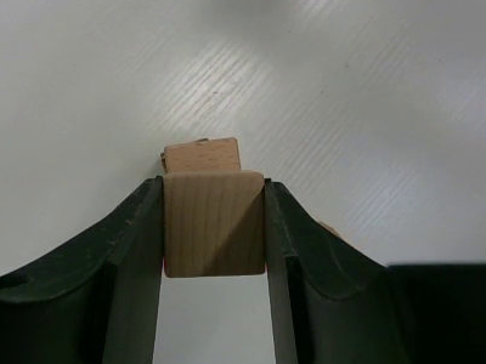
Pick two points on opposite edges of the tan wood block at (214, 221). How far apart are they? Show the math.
Actual size ~ 3.0 cm
Opposite edges: (214, 172), (214, 274)
Size in pixels = 274 - 172 = 102 px
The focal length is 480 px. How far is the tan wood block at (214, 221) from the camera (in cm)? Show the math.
Distance = focal length * actual size / size in pixels = 480 * 3.0 / 102 = 14.1 cm
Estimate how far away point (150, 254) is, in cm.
11.7
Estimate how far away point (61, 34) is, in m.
0.327
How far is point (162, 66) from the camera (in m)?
0.336
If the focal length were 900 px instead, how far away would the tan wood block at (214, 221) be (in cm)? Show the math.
Distance = focal length * actual size / size in pixels = 900 * 3.0 / 102 = 26.5 cm
